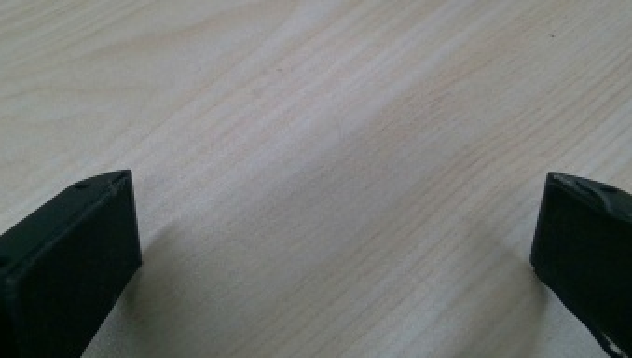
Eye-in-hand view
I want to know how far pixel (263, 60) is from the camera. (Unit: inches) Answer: 4.9 in
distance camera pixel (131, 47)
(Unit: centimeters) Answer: 12.5 cm
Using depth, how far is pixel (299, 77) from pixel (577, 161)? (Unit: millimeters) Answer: 82 mm
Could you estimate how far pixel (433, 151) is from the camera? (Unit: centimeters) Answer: 11.4 cm
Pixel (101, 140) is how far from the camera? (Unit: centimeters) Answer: 11.1 cm
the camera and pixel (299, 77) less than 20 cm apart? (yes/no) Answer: Yes
